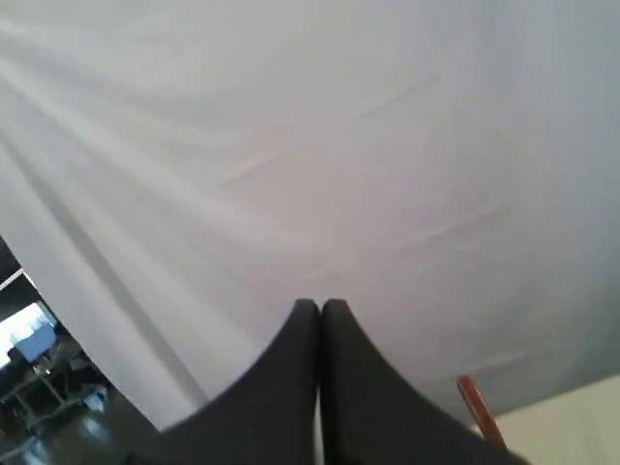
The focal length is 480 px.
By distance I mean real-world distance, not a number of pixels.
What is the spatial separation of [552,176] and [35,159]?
78.9 cm

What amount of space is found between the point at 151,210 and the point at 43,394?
2.59 m

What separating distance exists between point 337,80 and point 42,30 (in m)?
0.44

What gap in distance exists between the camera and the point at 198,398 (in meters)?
0.86

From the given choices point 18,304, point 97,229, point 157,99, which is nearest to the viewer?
point 157,99

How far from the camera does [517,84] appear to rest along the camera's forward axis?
654 mm

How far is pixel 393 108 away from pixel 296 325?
24.67 inches

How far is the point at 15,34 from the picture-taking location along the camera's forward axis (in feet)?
2.33

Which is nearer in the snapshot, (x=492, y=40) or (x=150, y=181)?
(x=492, y=40)

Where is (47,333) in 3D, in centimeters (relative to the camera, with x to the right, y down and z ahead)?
(-145.6, 67.5, 268.8)

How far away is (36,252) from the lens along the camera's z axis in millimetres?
801

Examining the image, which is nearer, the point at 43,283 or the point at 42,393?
the point at 43,283

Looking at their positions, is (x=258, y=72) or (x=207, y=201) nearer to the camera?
(x=258, y=72)

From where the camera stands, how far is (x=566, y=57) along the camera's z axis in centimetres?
62.9

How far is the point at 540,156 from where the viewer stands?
2.230ft

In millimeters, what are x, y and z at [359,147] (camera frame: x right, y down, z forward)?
(76, -98, 717)

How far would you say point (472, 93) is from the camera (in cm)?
66.6

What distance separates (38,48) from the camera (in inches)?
28.25

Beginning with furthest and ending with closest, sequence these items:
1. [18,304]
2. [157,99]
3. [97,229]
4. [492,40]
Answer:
[18,304], [97,229], [157,99], [492,40]

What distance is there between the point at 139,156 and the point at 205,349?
349 millimetres

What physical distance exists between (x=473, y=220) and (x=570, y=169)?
0.15m

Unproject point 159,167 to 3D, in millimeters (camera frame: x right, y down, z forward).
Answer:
(-242, -74, 775)

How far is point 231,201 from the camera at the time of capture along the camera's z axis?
0.78m
